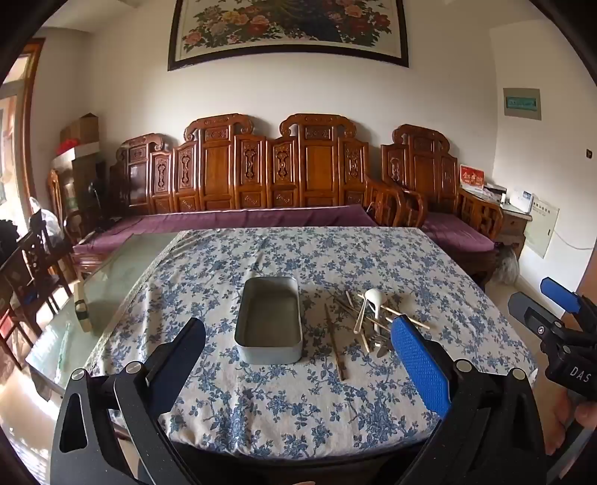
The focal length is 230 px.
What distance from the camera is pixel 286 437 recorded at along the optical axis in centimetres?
26.0

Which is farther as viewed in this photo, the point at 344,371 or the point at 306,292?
the point at 306,292

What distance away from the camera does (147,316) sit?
44.9 cm

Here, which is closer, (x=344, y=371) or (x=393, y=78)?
(x=344, y=371)

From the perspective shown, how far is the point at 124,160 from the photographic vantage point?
1.365m

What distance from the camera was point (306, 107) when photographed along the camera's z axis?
134.5cm

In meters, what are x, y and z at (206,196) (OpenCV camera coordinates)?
(-0.648, -0.405, 1.490)

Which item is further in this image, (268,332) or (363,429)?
(268,332)

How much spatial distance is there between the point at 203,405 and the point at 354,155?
1.565 m

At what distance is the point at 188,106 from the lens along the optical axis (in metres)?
1.284

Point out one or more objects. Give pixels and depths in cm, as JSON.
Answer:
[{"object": "blue floral tablecloth", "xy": [299, 403], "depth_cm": 31.5}, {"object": "carved wooden sofa", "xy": [261, 175], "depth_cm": 146.2}, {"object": "empty rectangular metal tin", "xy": [269, 321], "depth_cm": 48.1}]

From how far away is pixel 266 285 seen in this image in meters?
0.543

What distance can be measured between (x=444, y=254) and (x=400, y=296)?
1.163ft

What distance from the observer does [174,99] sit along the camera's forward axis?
4.073 feet

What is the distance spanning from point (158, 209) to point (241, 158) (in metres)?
0.753

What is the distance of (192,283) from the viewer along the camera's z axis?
0.594 m

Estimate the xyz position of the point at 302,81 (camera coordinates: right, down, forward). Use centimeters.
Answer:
(2.8, -118.9, 125.3)

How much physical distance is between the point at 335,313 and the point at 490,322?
1.408 feet
